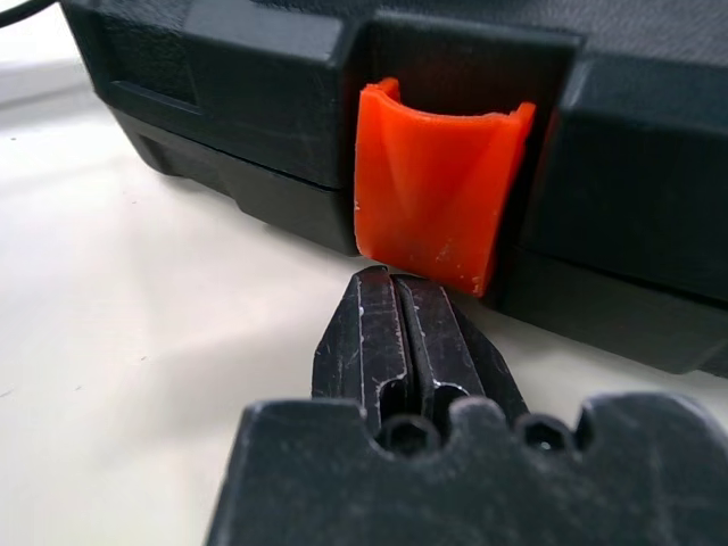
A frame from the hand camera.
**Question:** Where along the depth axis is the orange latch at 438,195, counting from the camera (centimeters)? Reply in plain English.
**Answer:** I'd say 8 cm.

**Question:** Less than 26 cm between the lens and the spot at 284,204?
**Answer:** yes

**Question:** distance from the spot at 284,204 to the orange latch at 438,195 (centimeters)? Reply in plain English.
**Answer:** The distance is about 4 cm.

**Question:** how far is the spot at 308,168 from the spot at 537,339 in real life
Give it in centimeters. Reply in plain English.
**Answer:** The distance is about 6 cm.

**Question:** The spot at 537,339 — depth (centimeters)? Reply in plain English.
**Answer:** Around 10 cm.

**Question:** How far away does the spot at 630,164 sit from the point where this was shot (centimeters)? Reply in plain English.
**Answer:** About 6 cm.

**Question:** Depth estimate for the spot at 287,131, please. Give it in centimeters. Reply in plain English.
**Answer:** It's about 9 cm away.

